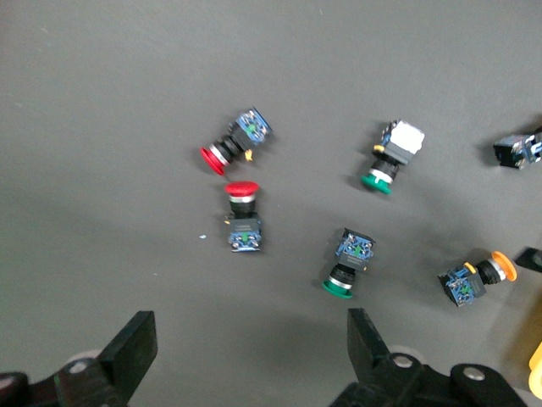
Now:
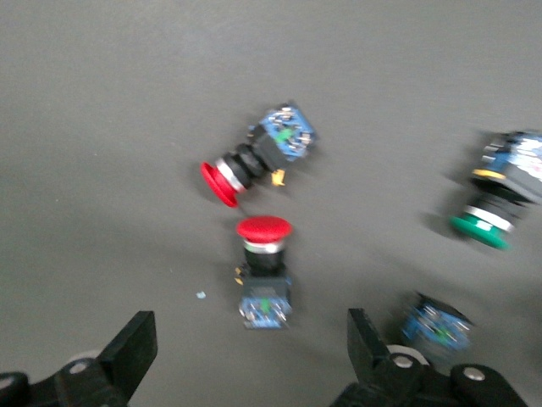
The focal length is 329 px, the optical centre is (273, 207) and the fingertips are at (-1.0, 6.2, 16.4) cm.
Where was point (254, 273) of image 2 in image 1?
[237, 217]
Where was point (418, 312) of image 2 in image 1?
[344, 239]
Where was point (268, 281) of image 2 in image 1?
[246, 221]
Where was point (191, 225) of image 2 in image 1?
[195, 189]
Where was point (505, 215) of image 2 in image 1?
[389, 173]
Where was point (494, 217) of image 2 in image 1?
[383, 175]
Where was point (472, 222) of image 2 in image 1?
[371, 178]
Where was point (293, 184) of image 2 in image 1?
[259, 159]
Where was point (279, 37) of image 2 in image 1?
[245, 66]
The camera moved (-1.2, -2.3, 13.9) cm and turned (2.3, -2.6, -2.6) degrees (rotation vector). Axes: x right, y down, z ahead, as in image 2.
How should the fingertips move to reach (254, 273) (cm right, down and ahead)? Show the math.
Same point in image 1: (237, 217)
Lens distortion: small
Without the rotation = (237, 217) rotated by (-2.3, 2.6, 2.6) degrees = (251, 229)
Shift in y = 229 - 273 = -44 px
Pixels from centre = 229 - 207 = 22 px
Depth = (focal length × move down - pixels from centre × move ahead) / shift = (329 × (-2.3) - 22 × 13.9) / (-44) = (-756.7 - 305.8) / (-44) = -1062.5 / (-44) = 24.1 cm
Right of the camera = (x - centre x) × depth / focal length = (254 - 273) × 24.1 / 329 = -1.4 cm
Down from the camera = (y - centre y) × depth / focal length = (273 - 207) × 24.1 / 329 = 4.8 cm
Offset = (right, down, depth) - fingertips = (-1.4, 4.8, 24.1) - (-1.0, 6.2, 16.4) = (-0.4, -1.4, 7.7) cm
Would closing now pinch that exact spot? no
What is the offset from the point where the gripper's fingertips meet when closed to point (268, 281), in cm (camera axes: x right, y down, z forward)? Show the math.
Same point in image 1: (246, 221)
Lens distortion: small
Without the rotation = (246, 221) rotated by (-2.3, 2.6, 2.6) degrees = (260, 233)
Shift in y = 233 - 281 = -48 px
Pixels from centre = 233 - 207 = 26 px
Depth = (focal length × move down - pixels from centre × move ahead) / shift = (329 × (-2.3) - 26 × 13.9) / (-48) = (-756.7 - 361.4) / (-48) = -1118.1 / (-48) = 23.3 cm
Right of the camera = (x - centre x) × depth / focal length = (268 - 273) × 23.3 / 329 = -0.4 cm
Down from the camera = (y - centre y) × depth / focal length = (281 - 207) × 23.3 / 329 = 5.2 cm
Offset = (right, down, depth) - fingertips = (-0.4, 5.2, 23.3) - (-1.0, 6.2, 16.4) = (0.6, -1.0, 6.9) cm
Would closing now pinch that exact spot? no
